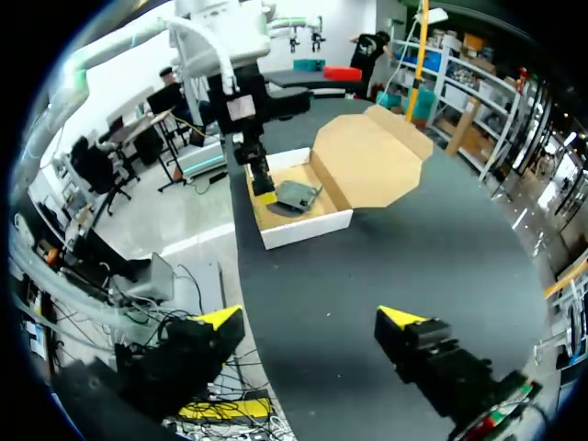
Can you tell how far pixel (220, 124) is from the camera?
17.4 centimetres
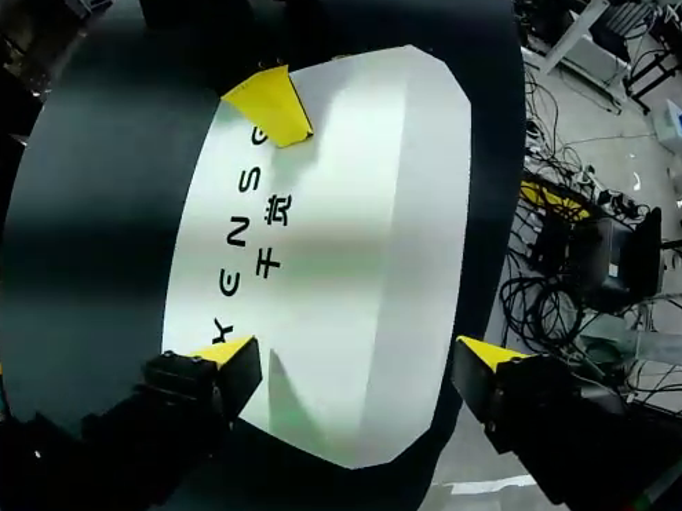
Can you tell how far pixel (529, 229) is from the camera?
84.5 centimetres
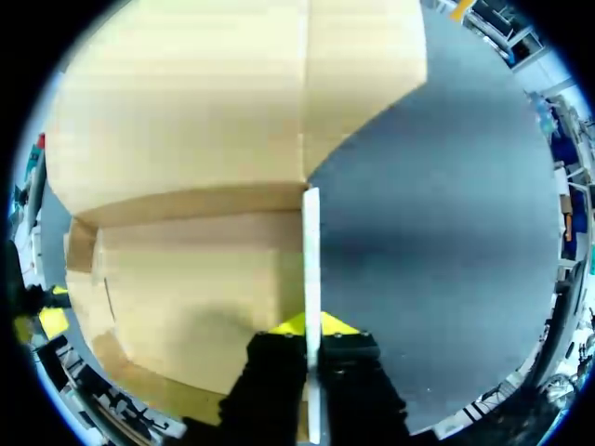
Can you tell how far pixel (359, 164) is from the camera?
10.7 centimetres
